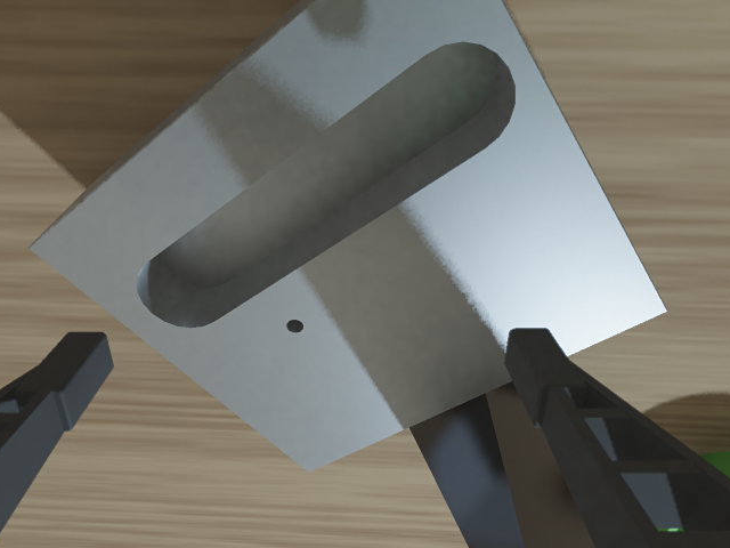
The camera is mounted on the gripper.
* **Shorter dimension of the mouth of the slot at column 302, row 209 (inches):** 1.2 in
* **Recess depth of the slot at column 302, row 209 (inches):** 1.0 in
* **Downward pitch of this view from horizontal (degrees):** 56°
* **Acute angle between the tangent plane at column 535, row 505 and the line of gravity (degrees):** 0°
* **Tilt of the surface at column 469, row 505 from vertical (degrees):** 0°
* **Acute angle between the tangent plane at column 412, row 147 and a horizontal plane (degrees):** 0°
